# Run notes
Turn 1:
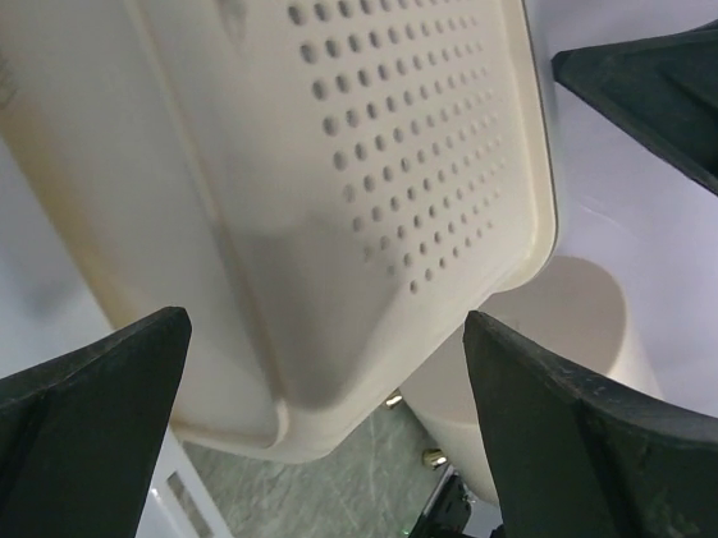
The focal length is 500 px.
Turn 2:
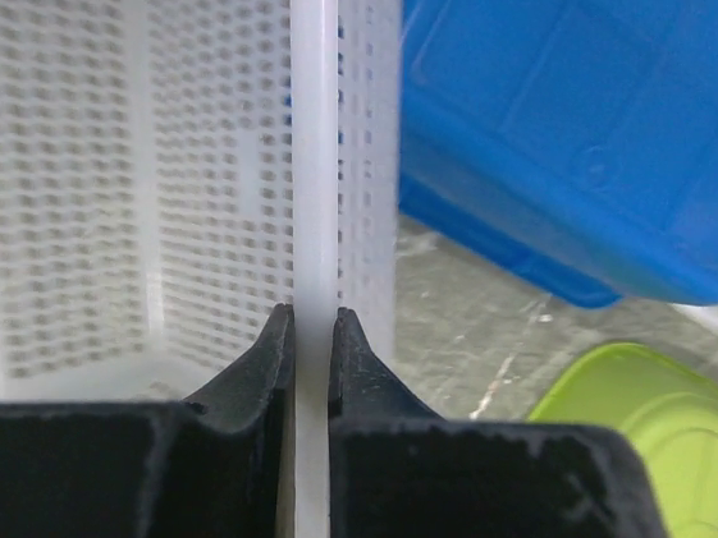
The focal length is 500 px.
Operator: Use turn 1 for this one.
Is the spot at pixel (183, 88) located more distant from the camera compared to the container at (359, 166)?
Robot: nope
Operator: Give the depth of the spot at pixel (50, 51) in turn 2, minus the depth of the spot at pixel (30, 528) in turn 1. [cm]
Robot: 14.8 centimetres
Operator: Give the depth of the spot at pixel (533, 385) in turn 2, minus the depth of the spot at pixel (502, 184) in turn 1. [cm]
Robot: 19.7 centimetres
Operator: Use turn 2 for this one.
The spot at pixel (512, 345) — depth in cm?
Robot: around 40.9 centimetres
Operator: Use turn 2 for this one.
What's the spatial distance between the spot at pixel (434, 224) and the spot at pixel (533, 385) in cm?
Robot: around 16.5 centimetres
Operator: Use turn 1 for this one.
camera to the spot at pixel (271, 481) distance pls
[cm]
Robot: around 43.5 centimetres
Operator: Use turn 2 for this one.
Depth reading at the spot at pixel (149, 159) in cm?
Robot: around 26.2 centimetres
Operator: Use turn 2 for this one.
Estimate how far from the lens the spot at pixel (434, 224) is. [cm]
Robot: around 36.7 centimetres
